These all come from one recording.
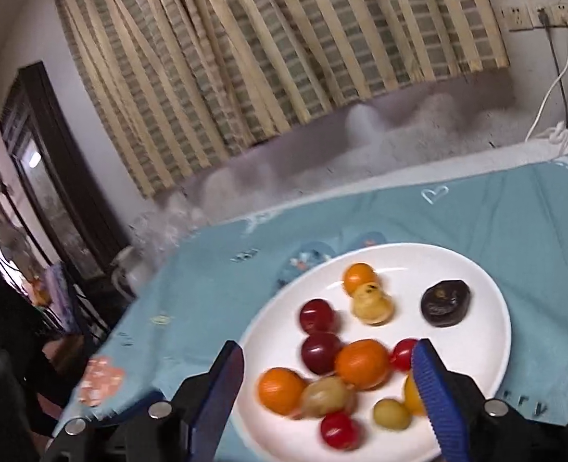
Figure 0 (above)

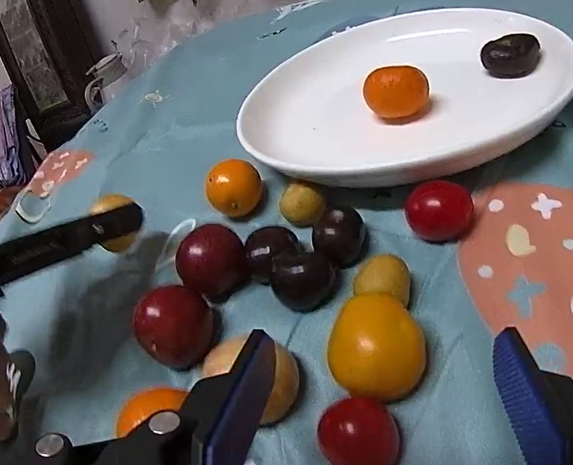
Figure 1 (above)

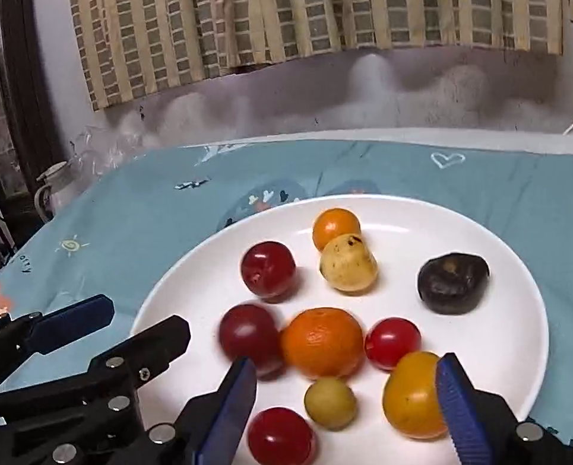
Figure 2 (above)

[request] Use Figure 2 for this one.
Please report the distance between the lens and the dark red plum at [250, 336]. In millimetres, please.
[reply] 190 millimetres
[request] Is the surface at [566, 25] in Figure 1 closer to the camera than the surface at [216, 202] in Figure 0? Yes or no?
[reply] yes
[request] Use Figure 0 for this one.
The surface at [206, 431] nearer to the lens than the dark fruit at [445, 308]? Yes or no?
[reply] yes
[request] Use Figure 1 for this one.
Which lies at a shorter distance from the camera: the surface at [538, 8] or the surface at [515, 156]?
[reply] the surface at [515, 156]
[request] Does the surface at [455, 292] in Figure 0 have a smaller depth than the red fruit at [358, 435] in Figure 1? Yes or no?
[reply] no
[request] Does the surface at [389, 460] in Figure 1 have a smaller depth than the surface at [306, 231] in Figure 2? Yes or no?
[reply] yes
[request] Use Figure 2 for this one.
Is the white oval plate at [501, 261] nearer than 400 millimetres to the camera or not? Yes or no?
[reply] yes
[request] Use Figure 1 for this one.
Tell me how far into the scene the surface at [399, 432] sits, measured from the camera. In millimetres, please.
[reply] 143 millimetres
